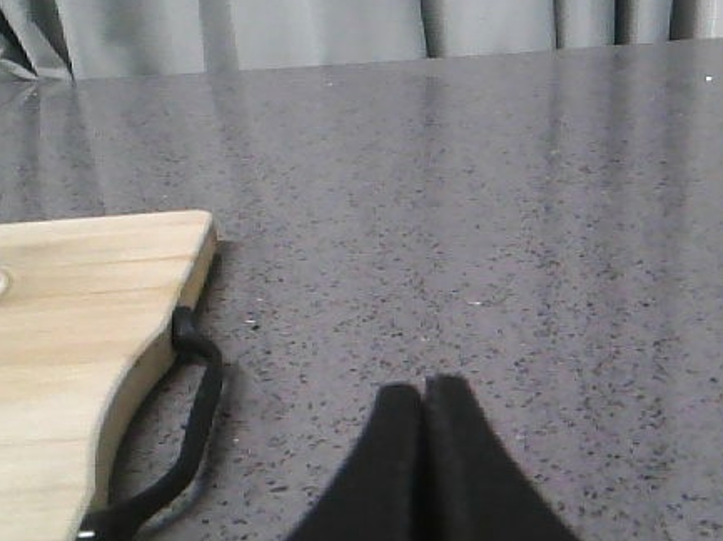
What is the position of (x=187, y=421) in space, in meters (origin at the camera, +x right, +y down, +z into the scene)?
(-0.055, 0.048, 0.271)

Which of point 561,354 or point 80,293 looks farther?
point 80,293

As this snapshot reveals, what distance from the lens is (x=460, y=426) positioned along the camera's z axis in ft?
0.320

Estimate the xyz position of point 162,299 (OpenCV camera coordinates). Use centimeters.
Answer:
(-7.1, 1.0, 30.6)

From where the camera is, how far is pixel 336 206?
1.363 ft

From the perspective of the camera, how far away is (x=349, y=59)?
0.679m

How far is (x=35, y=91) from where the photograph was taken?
668mm

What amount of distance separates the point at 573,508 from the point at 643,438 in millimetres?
37

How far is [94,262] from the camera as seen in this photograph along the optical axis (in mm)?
338

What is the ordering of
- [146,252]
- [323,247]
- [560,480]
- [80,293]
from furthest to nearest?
[323,247] > [146,252] > [80,293] > [560,480]

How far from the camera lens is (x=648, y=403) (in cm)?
25.4

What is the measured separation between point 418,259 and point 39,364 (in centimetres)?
15.4

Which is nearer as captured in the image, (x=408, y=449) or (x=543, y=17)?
(x=408, y=449)

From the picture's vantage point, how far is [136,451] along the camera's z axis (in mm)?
261

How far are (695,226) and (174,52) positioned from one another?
0.487m

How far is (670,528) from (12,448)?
17.7 cm

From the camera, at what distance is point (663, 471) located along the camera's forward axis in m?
0.228

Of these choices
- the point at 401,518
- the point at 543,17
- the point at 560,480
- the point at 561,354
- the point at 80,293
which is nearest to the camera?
the point at 401,518

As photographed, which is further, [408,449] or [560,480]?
[560,480]

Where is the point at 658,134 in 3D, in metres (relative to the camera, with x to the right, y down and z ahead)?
(0.176, -0.080, 0.468)

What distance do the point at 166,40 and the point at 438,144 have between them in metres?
0.320

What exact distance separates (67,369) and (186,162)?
0.240 meters

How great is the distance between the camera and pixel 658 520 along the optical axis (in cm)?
21.3
